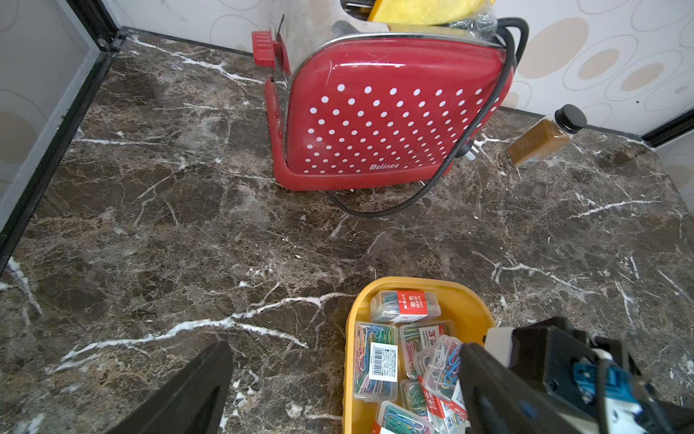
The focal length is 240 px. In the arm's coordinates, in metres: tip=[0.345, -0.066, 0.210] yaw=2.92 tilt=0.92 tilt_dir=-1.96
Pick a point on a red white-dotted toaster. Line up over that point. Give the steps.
Red white-dotted toaster: at (391, 119)
Where the gripper would land: (306, 342)
Offset right in the image: about 0.063 m
Offset up in the image: about 0.189 m
Image right, in the arm's axes = (cos(yaw), sin(yaw)) = (cos(2.92), sin(2.92)) = (-0.976, 0.220)
Image up, in the arm's axes = (-sin(yaw), cos(yaw)) = (-0.220, -0.976)
Move = offset right * image right + offset up * image up = 0.063 * (-0.976, 0.220) + 0.189 * (-0.220, -0.976) = (-0.103, -0.171) m
New position = tip + move = (0.345, -0.066) + (-0.103, -0.171) = (0.242, -0.237) m
Length of the move = sqrt((-0.103)^2 + (-0.171)^2) = 0.200 m
Already lined up (within 0.02 m)? 0.200 >= 0.02, so no
